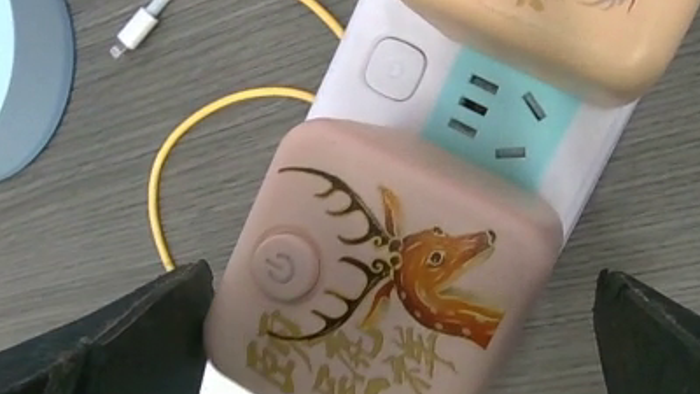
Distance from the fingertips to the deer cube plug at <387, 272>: 2.6 cm.
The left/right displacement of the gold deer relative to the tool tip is 0.4 cm right.
